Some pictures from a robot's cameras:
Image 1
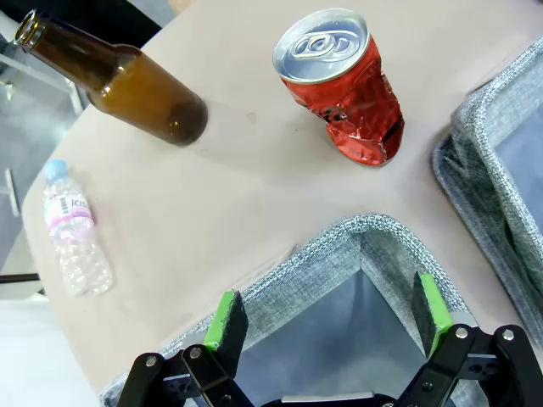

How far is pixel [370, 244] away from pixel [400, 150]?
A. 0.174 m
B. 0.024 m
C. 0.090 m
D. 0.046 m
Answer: C. 0.090 m
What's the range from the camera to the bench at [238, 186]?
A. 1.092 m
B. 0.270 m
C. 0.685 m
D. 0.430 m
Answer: B. 0.270 m
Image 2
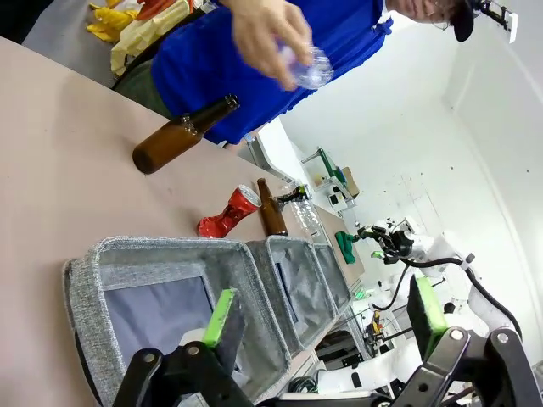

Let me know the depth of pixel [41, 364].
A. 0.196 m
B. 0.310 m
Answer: A. 0.196 m
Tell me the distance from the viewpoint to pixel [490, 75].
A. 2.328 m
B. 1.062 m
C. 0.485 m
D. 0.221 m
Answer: A. 2.328 m
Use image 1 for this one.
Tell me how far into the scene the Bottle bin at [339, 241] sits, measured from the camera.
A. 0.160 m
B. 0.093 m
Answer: A. 0.160 m
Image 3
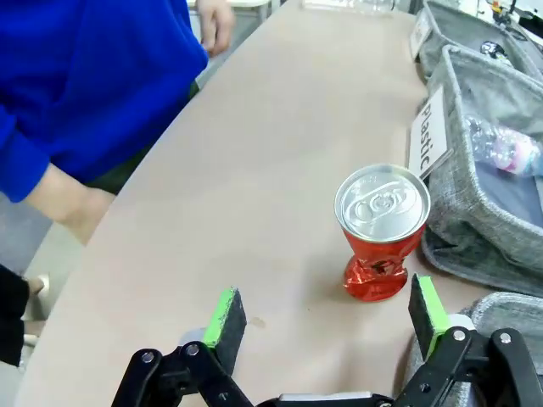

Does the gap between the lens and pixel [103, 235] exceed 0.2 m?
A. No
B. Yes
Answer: B. Yes
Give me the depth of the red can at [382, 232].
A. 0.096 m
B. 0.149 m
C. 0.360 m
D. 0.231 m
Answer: B. 0.149 m
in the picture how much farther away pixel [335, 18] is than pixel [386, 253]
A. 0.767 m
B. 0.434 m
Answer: B. 0.434 m
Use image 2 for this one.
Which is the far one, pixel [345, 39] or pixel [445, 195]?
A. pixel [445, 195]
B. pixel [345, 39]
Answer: A. pixel [445, 195]
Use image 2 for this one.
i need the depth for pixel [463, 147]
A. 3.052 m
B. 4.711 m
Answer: A. 3.052 m
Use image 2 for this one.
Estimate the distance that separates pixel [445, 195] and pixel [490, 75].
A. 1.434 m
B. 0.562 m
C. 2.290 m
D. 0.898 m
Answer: A. 1.434 m
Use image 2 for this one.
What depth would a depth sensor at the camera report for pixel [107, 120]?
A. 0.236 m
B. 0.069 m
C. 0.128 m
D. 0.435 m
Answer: D. 0.435 m
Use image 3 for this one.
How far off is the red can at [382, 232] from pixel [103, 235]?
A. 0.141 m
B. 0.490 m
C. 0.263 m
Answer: C. 0.263 m
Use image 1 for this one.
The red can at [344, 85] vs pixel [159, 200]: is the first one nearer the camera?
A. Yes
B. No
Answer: A. Yes
